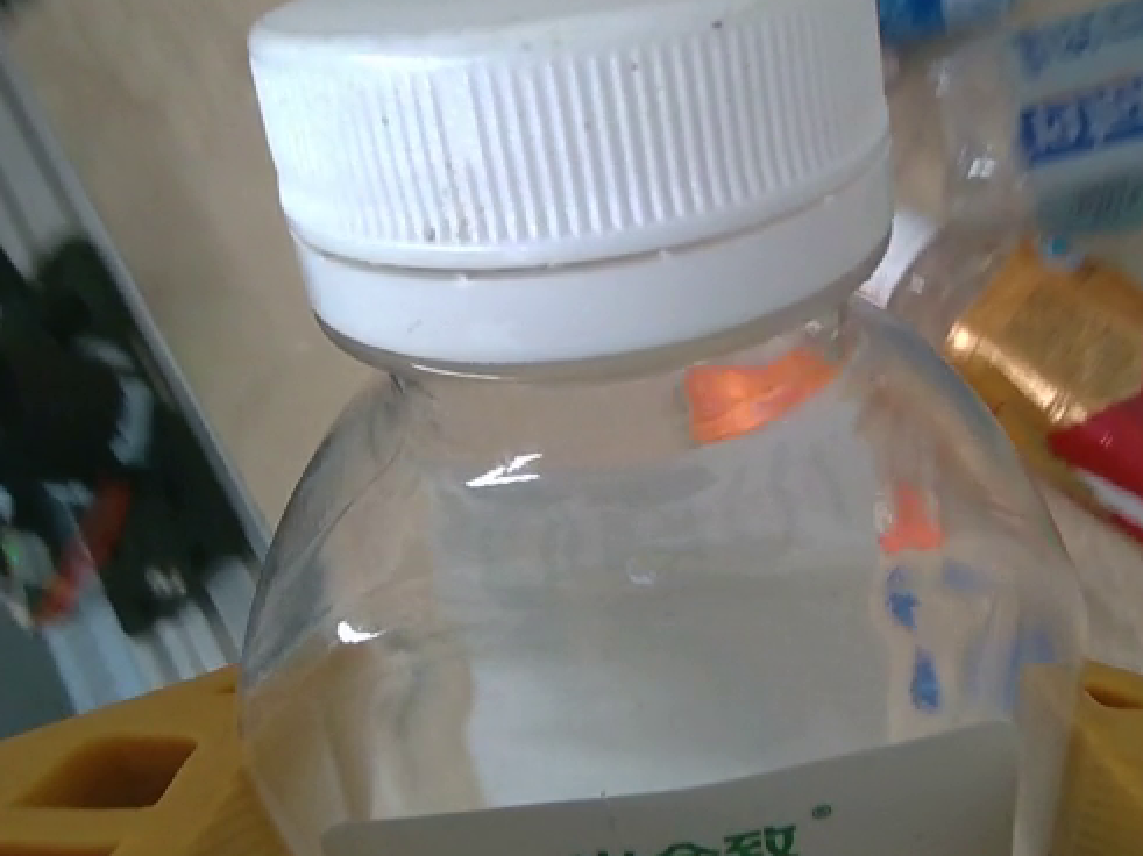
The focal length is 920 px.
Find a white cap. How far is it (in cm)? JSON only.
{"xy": [592, 145], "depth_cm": 5.5}
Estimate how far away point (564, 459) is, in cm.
6.6
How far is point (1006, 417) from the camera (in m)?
0.239
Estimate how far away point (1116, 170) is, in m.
0.238
